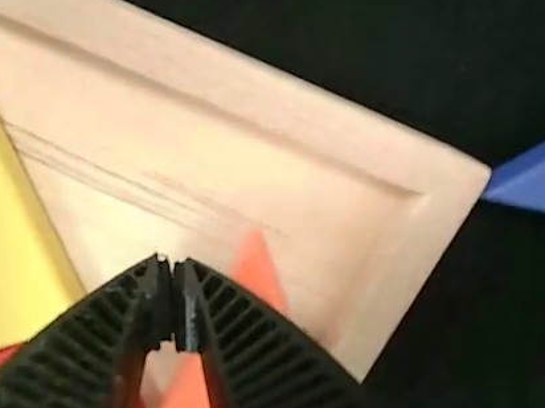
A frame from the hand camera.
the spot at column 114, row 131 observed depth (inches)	4.6
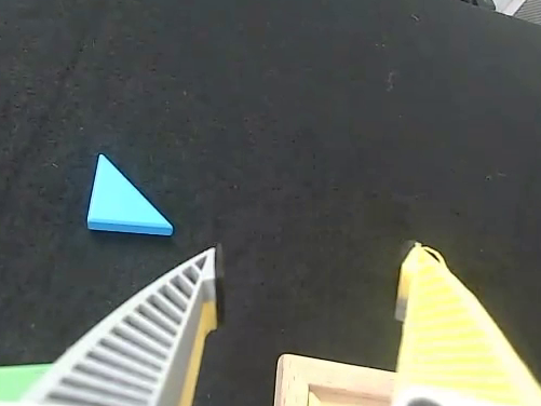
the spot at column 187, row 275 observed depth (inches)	4.3
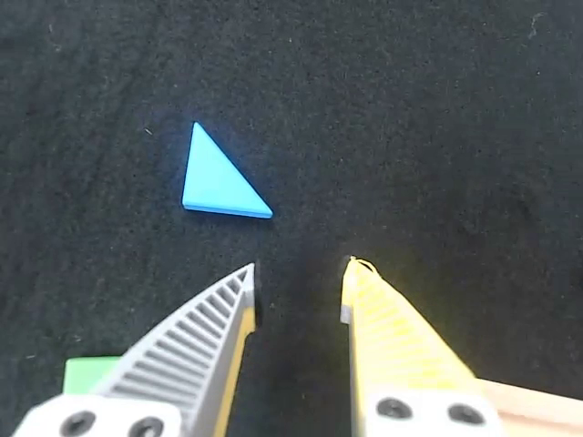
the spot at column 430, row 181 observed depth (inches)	7.0
